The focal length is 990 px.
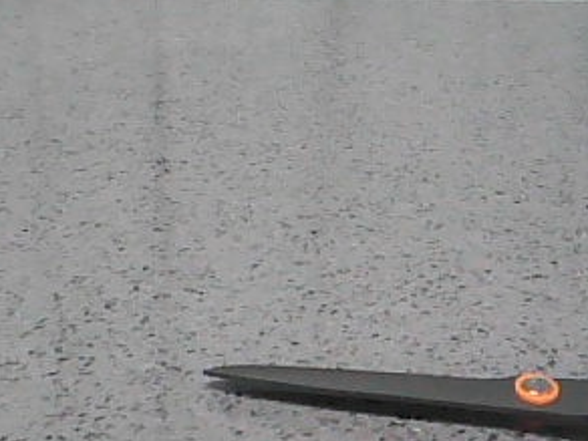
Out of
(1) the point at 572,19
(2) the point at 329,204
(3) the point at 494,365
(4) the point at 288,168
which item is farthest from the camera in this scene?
(1) the point at 572,19

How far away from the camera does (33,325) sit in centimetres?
27.9

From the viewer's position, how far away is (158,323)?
0.279 metres

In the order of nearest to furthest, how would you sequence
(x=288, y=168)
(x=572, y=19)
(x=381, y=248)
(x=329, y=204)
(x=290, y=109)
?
(x=381, y=248) < (x=329, y=204) < (x=288, y=168) < (x=290, y=109) < (x=572, y=19)

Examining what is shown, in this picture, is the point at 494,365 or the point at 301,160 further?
the point at 301,160

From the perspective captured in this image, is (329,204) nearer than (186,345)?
No

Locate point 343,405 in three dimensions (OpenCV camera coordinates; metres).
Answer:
(0.012, 0.046, 0.244)

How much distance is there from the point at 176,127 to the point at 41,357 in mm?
165

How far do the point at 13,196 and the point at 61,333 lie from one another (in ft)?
0.309

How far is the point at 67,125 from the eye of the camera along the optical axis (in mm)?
414

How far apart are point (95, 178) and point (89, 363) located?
0.391 feet

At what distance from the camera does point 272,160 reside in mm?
382

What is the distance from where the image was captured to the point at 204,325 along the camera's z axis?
0.278m

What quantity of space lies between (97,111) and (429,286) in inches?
7.54

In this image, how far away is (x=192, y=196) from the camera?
353 mm

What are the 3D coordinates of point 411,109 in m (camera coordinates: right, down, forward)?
(0.051, -0.048, 0.432)

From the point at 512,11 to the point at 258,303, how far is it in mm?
349

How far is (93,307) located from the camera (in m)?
0.287

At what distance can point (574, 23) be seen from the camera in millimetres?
553

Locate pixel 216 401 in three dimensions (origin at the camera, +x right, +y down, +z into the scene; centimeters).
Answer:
(-1.9, 4.5, 24.6)

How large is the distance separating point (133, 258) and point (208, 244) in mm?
24

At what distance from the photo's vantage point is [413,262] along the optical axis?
1.012 ft
